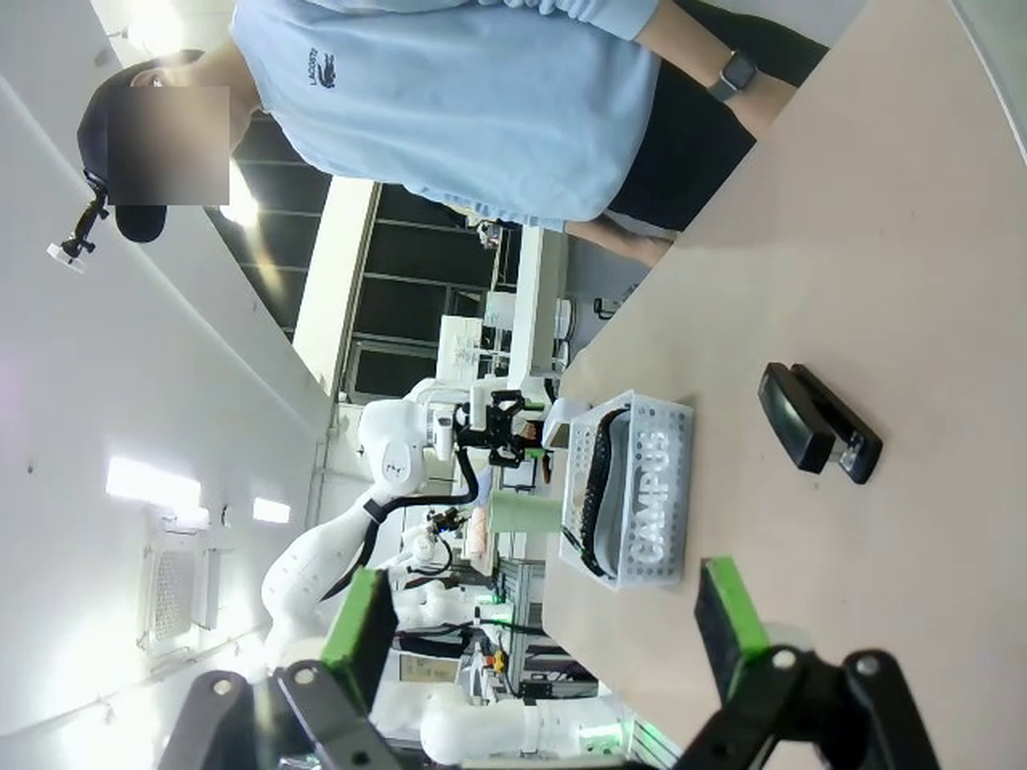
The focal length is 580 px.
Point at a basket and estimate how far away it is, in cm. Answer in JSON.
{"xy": [658, 554], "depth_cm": 59.0}
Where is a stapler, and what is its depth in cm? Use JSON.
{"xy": [819, 421], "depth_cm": 32.3}
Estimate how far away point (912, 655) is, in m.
0.25
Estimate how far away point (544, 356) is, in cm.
221.7
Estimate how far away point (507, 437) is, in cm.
105.2
